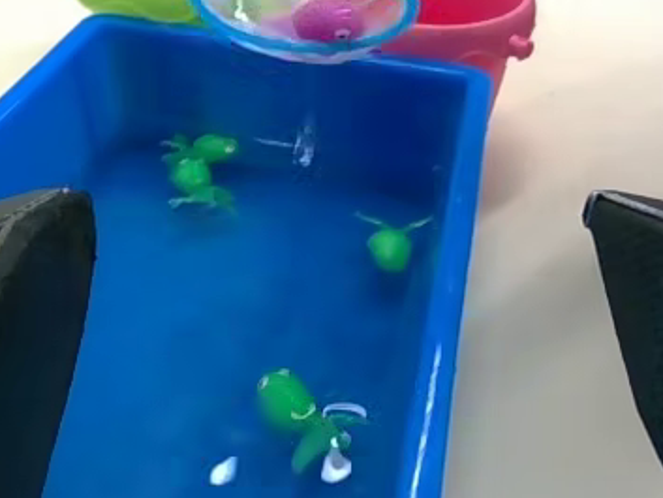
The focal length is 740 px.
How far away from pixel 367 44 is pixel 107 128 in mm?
134

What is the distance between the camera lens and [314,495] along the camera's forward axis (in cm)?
22.7

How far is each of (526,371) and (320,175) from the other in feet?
0.420

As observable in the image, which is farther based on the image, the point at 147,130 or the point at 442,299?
the point at 147,130

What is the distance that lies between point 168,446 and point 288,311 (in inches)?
2.90

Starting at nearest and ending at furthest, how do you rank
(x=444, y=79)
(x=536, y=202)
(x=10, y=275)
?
(x=10, y=275)
(x=444, y=79)
(x=536, y=202)

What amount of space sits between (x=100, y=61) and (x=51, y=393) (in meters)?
0.278

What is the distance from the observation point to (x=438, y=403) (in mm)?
194

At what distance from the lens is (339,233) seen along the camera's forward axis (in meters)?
0.322

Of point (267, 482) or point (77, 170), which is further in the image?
point (77, 170)

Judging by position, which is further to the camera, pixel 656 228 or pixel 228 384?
pixel 228 384

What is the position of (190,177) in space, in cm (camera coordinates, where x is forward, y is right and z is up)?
(33.6, -6.6, 3.3)

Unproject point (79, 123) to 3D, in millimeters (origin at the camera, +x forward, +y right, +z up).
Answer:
(322, -114, 56)

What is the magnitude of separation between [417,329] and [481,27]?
14.9 cm

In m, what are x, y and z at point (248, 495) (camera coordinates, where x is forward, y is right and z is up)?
(0.225, -0.026, -0.076)

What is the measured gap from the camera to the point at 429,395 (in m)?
0.194

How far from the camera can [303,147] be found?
33.5 centimetres

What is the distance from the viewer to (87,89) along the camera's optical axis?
0.321m

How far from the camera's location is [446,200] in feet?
0.813

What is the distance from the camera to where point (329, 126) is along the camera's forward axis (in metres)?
0.324

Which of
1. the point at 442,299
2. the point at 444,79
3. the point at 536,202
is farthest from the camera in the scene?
the point at 536,202

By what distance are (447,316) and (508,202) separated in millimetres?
173

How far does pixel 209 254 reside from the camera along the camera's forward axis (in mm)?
310
